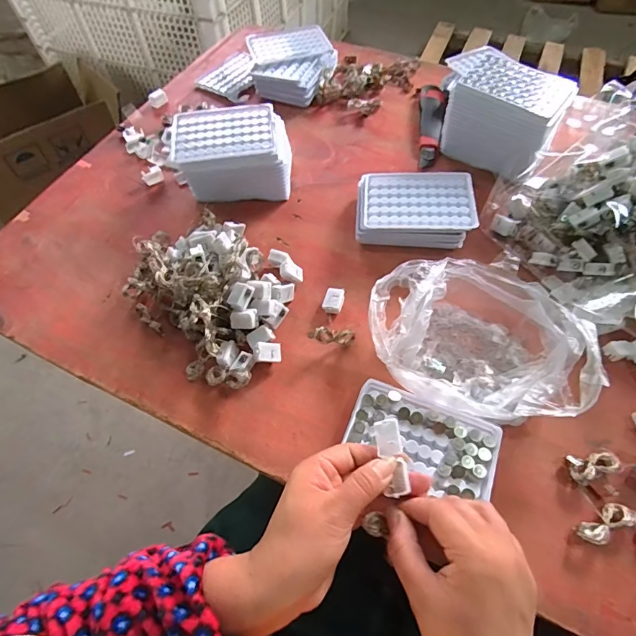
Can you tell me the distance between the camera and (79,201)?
568 mm

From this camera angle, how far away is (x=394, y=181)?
522 millimetres

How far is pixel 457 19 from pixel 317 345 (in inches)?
76.94

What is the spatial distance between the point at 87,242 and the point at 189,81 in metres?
0.368

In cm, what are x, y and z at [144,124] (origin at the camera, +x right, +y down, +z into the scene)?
(-27.5, -30.7, 66.3)

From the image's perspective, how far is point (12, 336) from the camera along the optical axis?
460mm

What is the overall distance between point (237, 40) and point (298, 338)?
0.649 m

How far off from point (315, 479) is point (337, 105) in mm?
582

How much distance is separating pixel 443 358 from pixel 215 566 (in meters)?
0.281

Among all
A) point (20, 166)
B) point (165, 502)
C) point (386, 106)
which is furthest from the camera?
point (20, 166)

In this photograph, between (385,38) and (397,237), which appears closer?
(397,237)

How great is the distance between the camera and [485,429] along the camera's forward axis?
1.229 ft

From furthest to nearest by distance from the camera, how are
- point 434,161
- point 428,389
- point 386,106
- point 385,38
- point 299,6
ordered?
point 385,38
point 299,6
point 386,106
point 434,161
point 428,389

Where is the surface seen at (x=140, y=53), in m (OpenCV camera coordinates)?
(-0.473, -0.703, 1.114)

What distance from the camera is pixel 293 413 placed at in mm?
406

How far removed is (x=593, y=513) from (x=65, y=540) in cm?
91.1

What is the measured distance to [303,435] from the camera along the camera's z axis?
39.6cm

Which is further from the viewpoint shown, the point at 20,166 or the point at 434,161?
the point at 20,166

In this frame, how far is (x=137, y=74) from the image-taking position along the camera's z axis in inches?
47.11

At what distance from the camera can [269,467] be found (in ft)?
1.248

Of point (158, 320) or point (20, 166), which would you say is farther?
point (20, 166)

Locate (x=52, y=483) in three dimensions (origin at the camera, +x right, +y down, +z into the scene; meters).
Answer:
(-0.557, 0.348, 0.867)

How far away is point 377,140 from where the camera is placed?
0.622 meters
